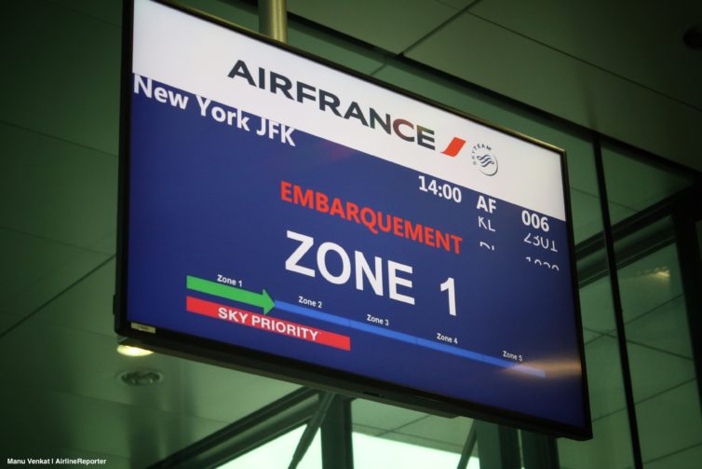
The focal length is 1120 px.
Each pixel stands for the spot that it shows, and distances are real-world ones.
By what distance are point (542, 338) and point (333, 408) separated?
1.35 meters

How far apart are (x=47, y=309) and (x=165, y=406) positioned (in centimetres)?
75

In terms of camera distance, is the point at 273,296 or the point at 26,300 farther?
the point at 26,300

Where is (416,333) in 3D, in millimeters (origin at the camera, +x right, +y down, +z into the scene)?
(174, 262, 2986)

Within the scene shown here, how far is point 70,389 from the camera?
527cm

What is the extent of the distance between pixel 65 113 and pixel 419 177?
178cm

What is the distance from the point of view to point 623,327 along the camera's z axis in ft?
16.6

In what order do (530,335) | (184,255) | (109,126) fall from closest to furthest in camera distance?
(184,255)
(530,335)
(109,126)

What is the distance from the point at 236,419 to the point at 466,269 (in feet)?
6.78

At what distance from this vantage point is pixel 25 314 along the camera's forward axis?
16.6 ft

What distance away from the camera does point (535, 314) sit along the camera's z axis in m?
3.34

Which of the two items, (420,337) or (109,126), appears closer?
(420,337)

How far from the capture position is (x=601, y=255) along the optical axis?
5219 mm

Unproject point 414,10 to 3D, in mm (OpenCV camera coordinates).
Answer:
(253, -887, 4465)

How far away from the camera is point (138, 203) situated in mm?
2691

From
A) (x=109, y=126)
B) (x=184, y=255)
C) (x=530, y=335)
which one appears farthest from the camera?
(x=109, y=126)

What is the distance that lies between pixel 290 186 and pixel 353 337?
1.43ft

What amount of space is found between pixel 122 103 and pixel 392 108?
91cm

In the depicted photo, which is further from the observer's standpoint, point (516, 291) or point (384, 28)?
point (384, 28)

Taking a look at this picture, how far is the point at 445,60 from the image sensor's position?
4770 millimetres

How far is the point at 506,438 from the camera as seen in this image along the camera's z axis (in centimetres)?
457

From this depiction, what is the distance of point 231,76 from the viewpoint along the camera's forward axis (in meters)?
3.06

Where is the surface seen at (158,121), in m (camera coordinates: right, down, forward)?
(-0.49, -0.29, 2.85)
